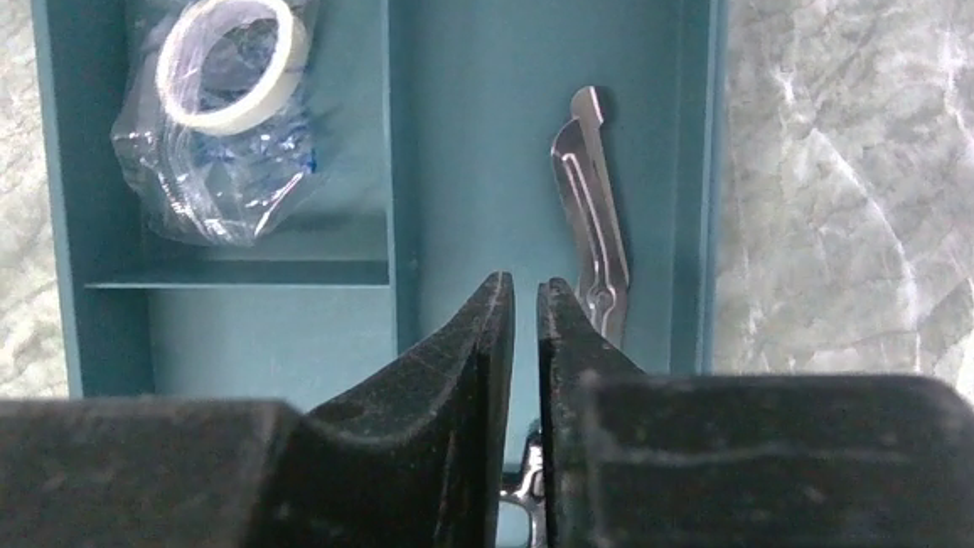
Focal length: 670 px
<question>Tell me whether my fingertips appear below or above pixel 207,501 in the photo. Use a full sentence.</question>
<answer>The fingertips appear above pixel 207,501 in the photo.</answer>
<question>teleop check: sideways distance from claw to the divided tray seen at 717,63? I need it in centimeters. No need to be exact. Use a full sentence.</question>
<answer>The lateral shift required before the jaws line up with the divided tray seen at 717,63 is 4cm right.</answer>
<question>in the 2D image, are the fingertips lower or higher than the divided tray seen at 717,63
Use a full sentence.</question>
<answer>In the 2D image, the fingertips appear lower than the divided tray seen at 717,63.</answer>
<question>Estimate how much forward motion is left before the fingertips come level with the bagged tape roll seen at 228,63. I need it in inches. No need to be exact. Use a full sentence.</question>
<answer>The forward offset of the bagged tape roll seen at 228,63 from the gripper's fingertips along the tool axis is 2in.</answer>
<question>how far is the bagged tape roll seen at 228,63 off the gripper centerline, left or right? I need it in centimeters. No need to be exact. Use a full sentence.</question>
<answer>Measured sideways from the fingers, the position of the bagged tape roll seen at 228,63 is 8cm left.</answer>
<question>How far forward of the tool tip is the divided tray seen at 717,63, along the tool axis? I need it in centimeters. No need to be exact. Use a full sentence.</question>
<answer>The forward distance from the fingertips along the gripper's axis to the divided tray seen at 717,63 is 4cm.</answer>
